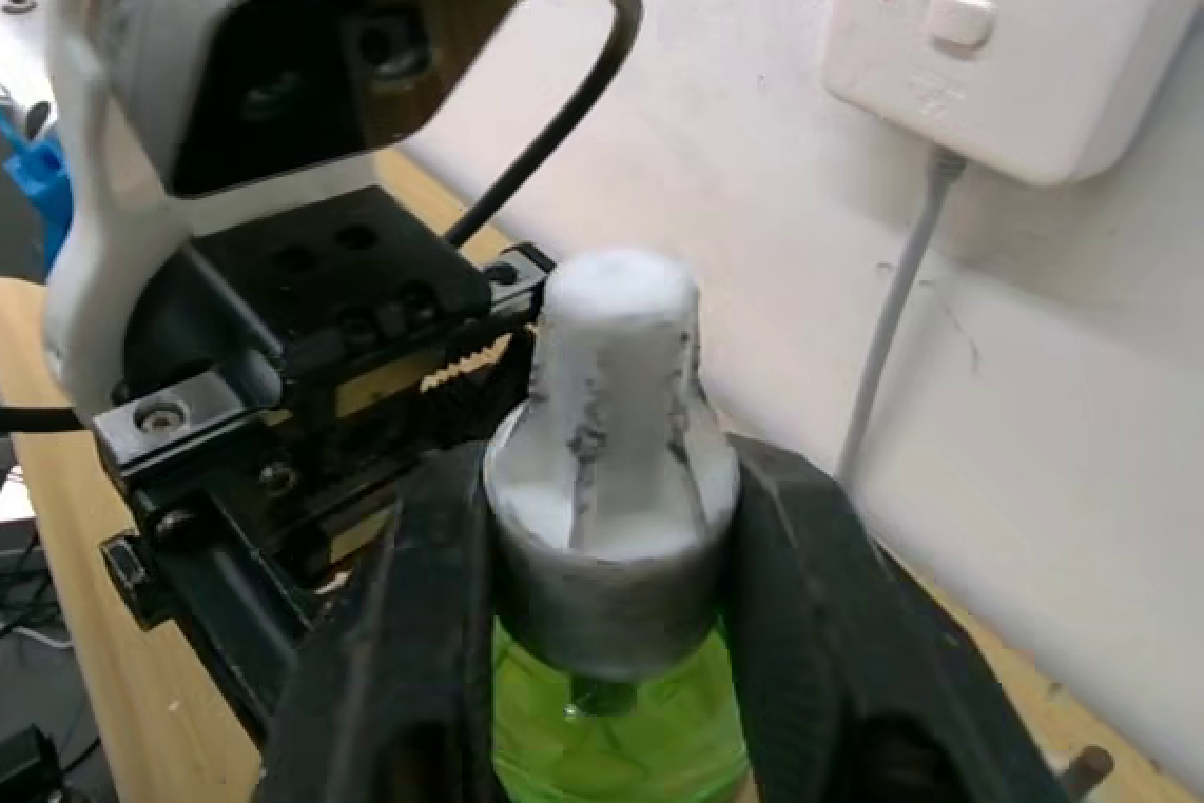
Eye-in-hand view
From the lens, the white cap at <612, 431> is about 7.4 centimeters away.
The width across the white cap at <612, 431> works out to 2.5 centimeters.
